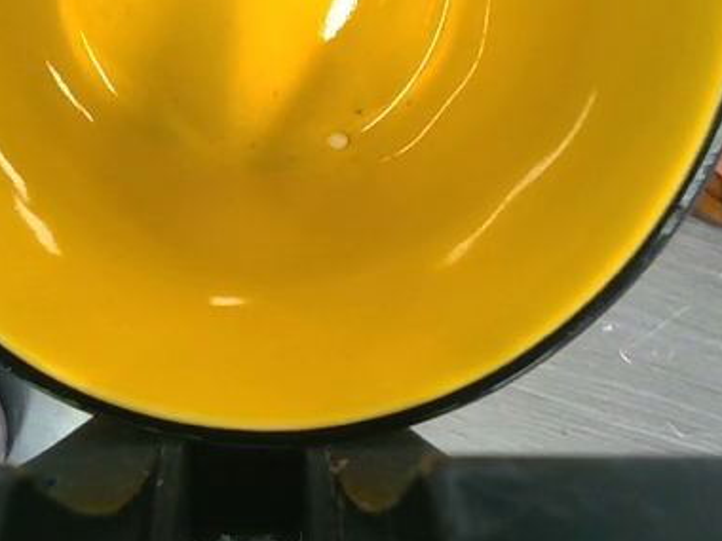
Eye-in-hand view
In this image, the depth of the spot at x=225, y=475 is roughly ten centimetres.
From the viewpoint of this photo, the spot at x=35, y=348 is eight centimetres away.
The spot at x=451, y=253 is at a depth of ten centimetres.
